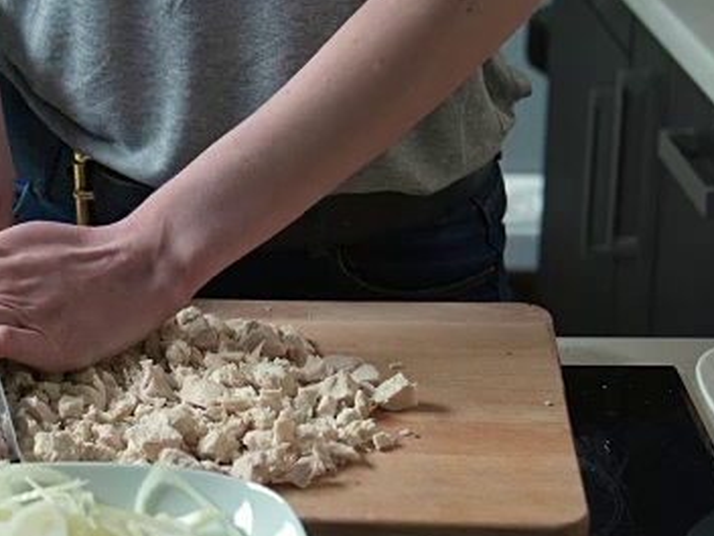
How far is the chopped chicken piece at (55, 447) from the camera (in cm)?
111.3
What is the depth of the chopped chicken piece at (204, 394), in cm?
117.9
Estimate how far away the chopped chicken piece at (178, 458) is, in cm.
109.9
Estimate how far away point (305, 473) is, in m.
1.088
